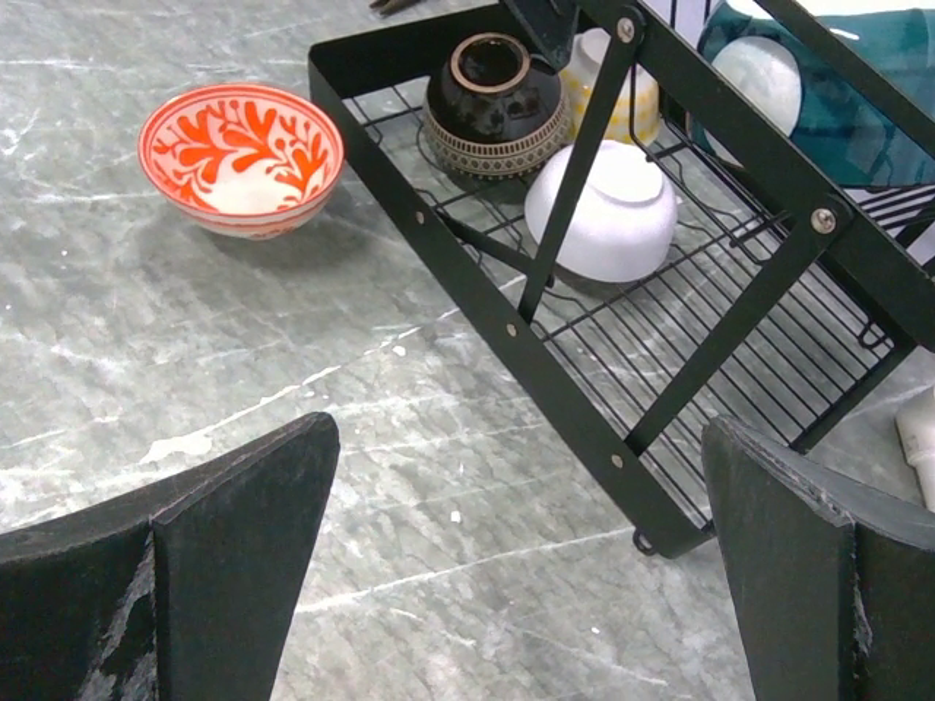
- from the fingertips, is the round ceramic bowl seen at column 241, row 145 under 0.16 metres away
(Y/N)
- N
